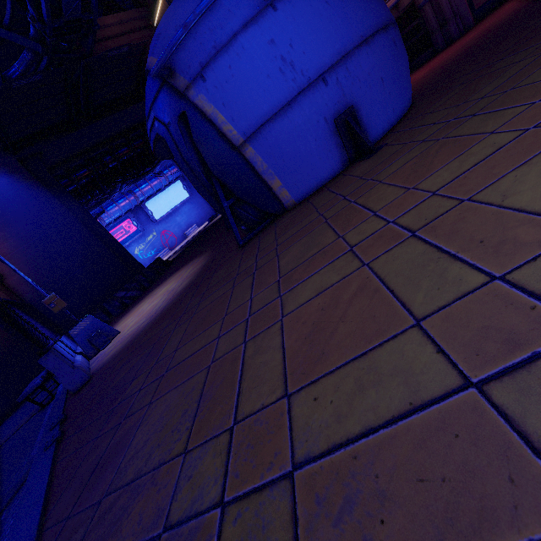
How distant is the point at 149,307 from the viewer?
876cm

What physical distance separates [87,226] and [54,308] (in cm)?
1042

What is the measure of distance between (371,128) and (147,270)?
46.1ft

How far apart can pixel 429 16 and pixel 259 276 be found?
16222mm

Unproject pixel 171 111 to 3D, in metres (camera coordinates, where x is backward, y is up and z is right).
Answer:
(-5.88, 3.46, -2.16)

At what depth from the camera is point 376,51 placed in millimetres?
5387

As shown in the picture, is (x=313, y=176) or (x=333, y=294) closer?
(x=333, y=294)

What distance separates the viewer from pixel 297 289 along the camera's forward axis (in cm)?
277

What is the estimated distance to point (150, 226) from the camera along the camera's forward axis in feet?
125

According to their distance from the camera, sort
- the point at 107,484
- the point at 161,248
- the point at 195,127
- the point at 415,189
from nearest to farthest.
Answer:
the point at 107,484 → the point at 415,189 → the point at 195,127 → the point at 161,248

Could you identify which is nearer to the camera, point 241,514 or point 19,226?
point 241,514

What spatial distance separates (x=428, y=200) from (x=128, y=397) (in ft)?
13.4

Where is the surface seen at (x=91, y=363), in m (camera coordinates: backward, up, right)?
(-7.35, -2.54, -4.86)

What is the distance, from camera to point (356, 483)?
3.52 feet

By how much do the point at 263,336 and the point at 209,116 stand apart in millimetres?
4843

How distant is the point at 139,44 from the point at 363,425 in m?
20.2

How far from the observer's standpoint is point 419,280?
5.70 ft

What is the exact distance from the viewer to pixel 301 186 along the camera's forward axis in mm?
5945

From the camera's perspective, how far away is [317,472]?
1.20 meters

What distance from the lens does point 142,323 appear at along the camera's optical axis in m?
7.20

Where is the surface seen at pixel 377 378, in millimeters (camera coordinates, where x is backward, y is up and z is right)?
(-1379, -549, 545)

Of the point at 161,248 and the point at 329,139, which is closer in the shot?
the point at 329,139

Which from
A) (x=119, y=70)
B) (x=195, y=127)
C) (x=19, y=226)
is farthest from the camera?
(x=119, y=70)
